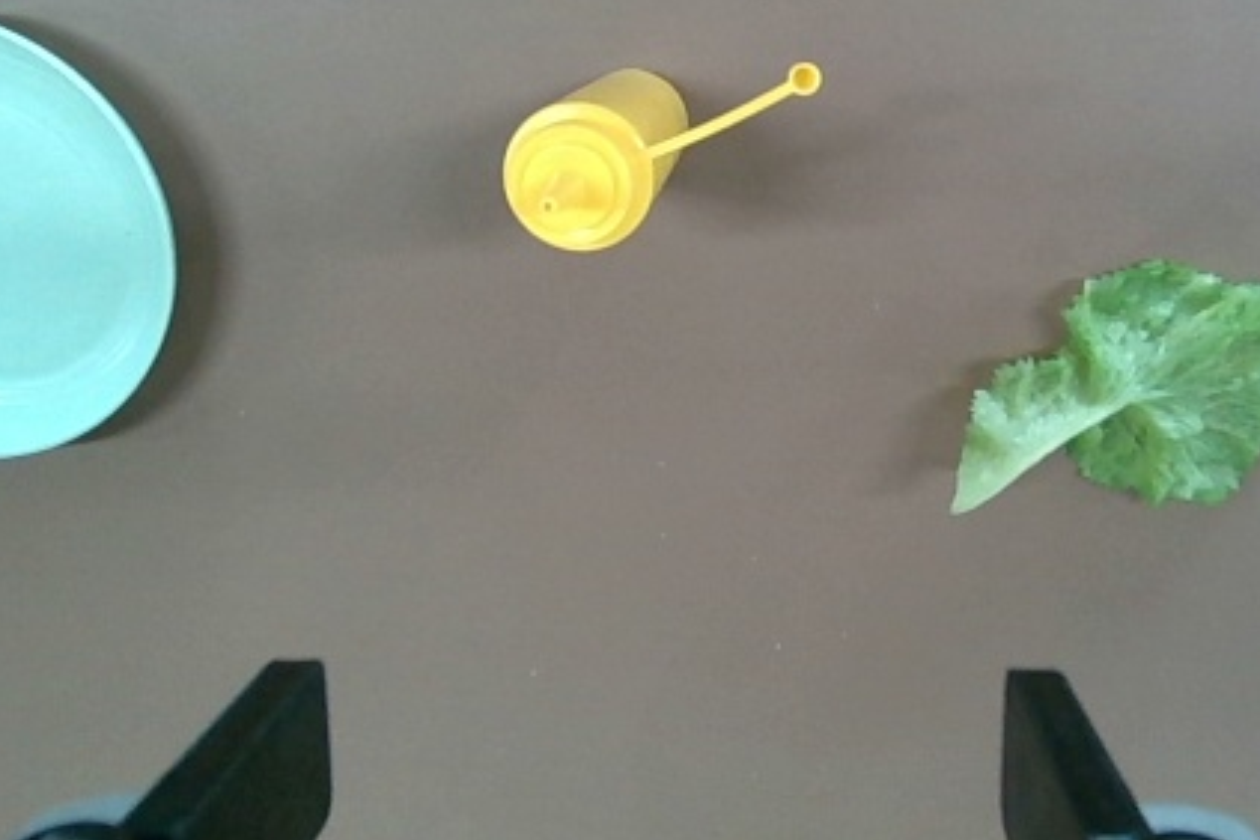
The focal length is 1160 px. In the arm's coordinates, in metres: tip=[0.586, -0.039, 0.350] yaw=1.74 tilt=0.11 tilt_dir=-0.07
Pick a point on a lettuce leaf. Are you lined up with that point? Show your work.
Lettuce leaf: at (1151, 394)
Where the gripper would land: (740, 232)
Offset right in the image ~ 0.178 m
Offset up in the image ~ -0.069 m
Image right, in the arm's axes = (cos(yaw), sin(yaw)) = (cos(1.74), sin(1.74)) = (-0.168, 0.986)
Image up, in the arm's axes = (-sin(yaw), cos(yaw)) = (-0.986, -0.168)
Move = offset right * image right + offset up * image up = 0.178 * (-0.168, 0.986) + (-0.069) * (-0.986, -0.168) = (0.038, 0.187) m
Goal = tip + move = (0.586, -0.039) + (0.038, 0.187) = (0.624, 0.148) m
Length of the move = sqrt(0.038**2 + 0.187**2) = 0.191 m
Lined up (within 0.02 m)? 0.191 >= 0.02, so no
